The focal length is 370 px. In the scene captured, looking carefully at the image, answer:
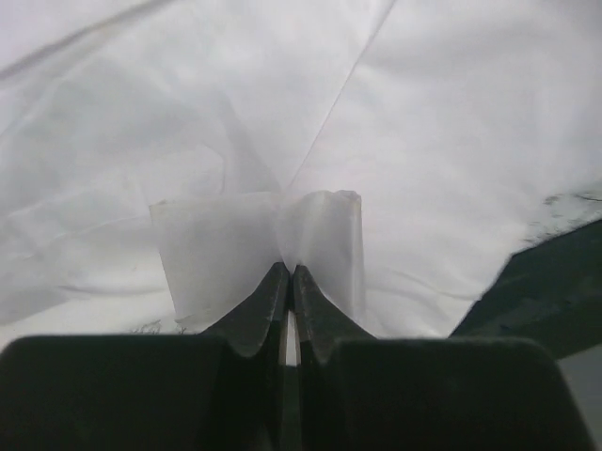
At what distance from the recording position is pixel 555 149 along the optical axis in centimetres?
21.2

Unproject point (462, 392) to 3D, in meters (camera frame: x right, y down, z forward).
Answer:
(0.014, 0.014, 0.031)

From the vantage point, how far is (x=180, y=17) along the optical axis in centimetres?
16.8

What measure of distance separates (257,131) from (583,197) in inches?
8.23

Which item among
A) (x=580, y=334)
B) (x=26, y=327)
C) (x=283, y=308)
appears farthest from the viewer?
(x=580, y=334)

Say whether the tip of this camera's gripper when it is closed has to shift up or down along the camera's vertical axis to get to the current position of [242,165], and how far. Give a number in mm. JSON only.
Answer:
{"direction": "up", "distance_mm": 52}

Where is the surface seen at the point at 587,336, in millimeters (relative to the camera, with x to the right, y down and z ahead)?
(234, 86, 290)

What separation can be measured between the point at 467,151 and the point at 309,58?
0.340 feet

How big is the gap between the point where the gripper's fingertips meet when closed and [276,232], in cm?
1.8

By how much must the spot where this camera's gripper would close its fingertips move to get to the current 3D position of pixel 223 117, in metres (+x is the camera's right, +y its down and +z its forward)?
(-0.035, -0.075, 0.040)

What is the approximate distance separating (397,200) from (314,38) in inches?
3.90

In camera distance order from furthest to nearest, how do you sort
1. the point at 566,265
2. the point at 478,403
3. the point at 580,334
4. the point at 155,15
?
1. the point at 580,334
2. the point at 566,265
3. the point at 155,15
4. the point at 478,403

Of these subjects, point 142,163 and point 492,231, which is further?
point 492,231

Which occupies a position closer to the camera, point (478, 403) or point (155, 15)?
point (478, 403)

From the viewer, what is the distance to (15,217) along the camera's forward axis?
0.19 meters

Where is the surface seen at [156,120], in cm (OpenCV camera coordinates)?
(-6.9, -5.5, 18.6)

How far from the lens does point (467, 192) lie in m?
0.22

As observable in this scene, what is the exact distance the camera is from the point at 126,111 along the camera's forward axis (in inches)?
7.18

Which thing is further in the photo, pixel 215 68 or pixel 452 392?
pixel 215 68

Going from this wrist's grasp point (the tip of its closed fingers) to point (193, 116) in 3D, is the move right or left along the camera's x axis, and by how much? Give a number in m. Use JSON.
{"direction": "left", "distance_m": 0.050}

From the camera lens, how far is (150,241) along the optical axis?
0.21 m

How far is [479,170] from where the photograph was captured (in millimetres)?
215

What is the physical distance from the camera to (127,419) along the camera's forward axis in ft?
0.10

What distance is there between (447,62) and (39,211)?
227mm

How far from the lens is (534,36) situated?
0.18 m

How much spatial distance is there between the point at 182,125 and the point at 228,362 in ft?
0.57

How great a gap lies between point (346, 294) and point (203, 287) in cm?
5.9
